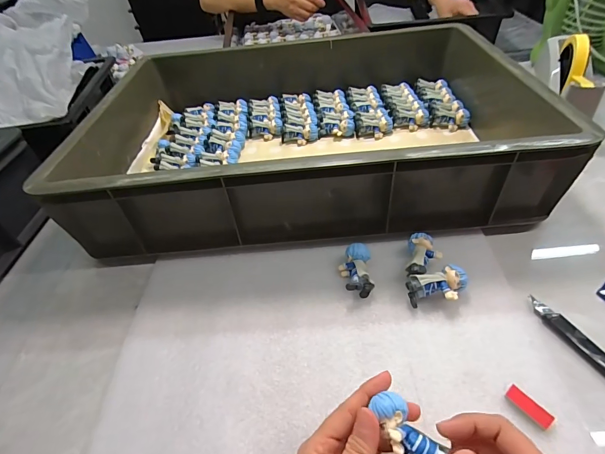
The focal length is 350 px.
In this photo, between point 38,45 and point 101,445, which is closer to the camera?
point 101,445

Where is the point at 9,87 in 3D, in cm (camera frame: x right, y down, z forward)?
(-59.0, -28.1, 70.9)

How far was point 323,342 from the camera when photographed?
1.115 ft

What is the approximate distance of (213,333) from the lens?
35.9 centimetres

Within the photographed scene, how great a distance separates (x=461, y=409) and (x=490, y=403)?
2.6 cm

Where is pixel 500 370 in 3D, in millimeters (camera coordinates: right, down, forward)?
(175, 127, 305)

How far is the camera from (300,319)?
0.359 meters

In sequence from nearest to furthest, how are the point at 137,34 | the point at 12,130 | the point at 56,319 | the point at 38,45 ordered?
the point at 56,319 → the point at 12,130 → the point at 38,45 → the point at 137,34

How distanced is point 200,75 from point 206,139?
0.186m

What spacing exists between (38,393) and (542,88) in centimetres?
64.1

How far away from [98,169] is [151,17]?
1828mm

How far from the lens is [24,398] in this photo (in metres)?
0.332

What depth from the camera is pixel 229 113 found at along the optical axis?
2.145 feet

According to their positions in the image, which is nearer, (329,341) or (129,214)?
(329,341)

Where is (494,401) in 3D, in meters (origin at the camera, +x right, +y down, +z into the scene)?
(0.161, 0.146, 0.288)

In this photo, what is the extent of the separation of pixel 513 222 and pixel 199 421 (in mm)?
404

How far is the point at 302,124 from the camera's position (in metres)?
0.607

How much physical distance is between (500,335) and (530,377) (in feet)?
0.133

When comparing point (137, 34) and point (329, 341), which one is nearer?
point (329, 341)

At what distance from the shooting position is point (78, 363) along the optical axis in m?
0.356

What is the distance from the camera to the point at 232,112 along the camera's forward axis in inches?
25.87

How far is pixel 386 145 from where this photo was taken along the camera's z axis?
1.862 ft

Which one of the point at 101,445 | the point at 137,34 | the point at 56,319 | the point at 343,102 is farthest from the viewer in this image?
the point at 137,34
